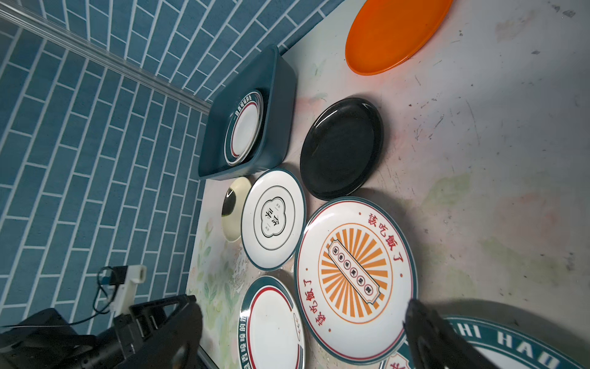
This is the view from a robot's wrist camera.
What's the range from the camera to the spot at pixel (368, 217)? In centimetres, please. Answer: Roughly 26.1cm.
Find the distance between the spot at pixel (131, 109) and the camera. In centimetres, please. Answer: Approximately 68.4cm.
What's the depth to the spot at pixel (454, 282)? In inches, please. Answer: Depth: 7.9in.
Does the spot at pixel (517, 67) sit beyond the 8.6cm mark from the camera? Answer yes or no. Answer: Yes
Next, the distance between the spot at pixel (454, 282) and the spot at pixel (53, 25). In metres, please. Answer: Looks like 1.013m.
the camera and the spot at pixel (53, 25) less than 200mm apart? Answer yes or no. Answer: No
